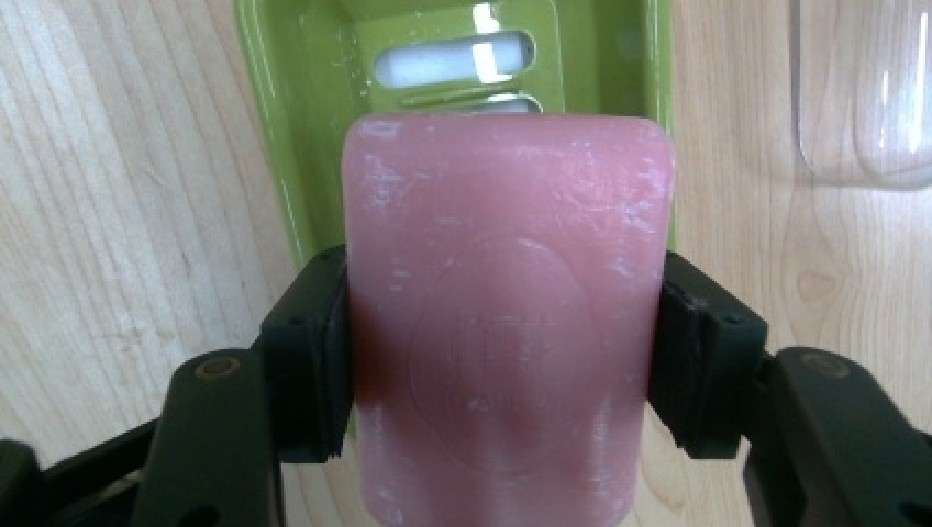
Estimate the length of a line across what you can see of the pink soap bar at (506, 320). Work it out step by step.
True size ≈ 5.0 cm
Edges: (352, 320), (651, 320)
Apparent size = 651 − 352 = 299 px
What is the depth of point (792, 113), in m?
0.15
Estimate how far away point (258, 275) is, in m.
0.14
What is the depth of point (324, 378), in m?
0.07
